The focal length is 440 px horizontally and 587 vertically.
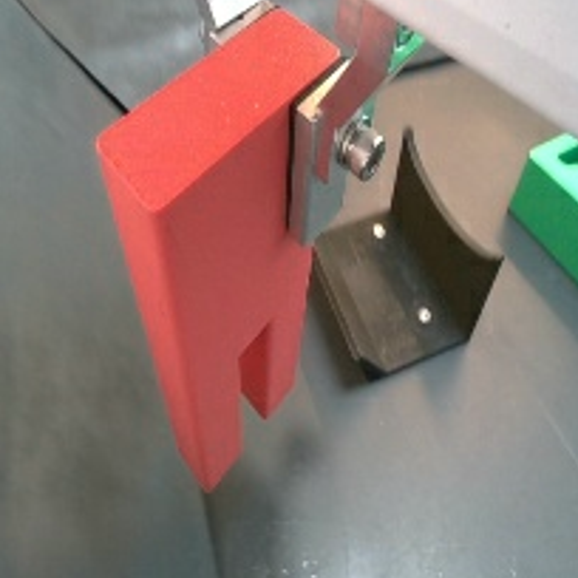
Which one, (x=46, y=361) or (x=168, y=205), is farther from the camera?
(x=46, y=361)

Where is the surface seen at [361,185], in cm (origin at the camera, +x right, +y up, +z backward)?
(7.3, 7.9, -45.4)

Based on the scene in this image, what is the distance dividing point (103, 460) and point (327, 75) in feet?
0.691

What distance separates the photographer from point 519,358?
0.358m

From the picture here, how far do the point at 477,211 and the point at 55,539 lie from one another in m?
0.402

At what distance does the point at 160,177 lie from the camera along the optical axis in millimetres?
99

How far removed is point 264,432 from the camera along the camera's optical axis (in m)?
0.322

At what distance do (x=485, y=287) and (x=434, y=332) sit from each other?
51 mm

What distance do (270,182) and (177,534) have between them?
0.198m

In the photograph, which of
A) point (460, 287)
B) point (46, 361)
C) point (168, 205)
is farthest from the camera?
point (460, 287)

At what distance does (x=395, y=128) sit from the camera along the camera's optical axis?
1.642 feet

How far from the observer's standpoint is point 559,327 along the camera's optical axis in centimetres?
37.3

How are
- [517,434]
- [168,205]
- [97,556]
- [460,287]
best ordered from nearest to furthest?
[168,205] < [97,556] < [517,434] < [460,287]

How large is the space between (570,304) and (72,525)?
39.1cm

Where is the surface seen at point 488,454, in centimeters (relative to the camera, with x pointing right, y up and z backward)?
(13.8, -8.6, -31.9)

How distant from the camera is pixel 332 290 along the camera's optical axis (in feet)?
1.121

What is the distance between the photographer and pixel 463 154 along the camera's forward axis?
480 millimetres

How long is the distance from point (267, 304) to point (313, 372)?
0.622 ft

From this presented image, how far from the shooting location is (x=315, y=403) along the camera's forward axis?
1.097 ft

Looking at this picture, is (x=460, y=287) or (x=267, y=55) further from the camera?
(x=460, y=287)

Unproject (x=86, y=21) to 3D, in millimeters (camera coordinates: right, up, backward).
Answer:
(-225, 224, -466)

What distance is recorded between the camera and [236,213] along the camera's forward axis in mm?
119

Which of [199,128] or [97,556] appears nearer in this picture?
[199,128]
